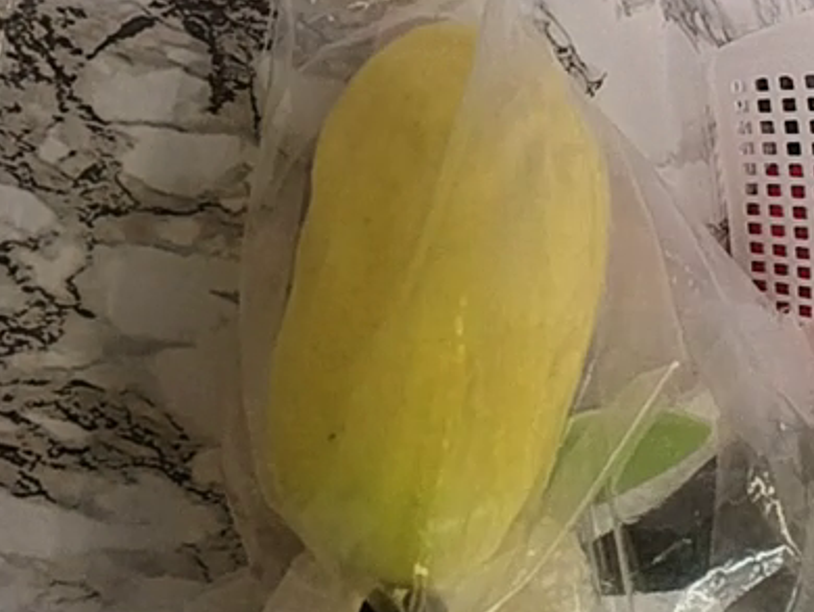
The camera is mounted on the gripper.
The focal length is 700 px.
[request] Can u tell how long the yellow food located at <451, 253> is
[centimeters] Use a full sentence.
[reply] The estimated length of the yellow food located at <451, 253> is 7 centimeters.
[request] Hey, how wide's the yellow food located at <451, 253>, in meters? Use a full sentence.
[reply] The width of the yellow food located at <451, 253> is 0.04 meters.
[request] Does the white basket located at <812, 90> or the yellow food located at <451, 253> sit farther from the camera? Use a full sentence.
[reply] Of the two, the white basket located at <812, 90> and the yellow food located at <451, 253>, the farther is the white basket.
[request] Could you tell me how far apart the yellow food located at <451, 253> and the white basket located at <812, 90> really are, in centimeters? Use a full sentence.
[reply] The yellow food located at <451, 253> and the white basket located at <812, 90> are 27 centimeters apart.
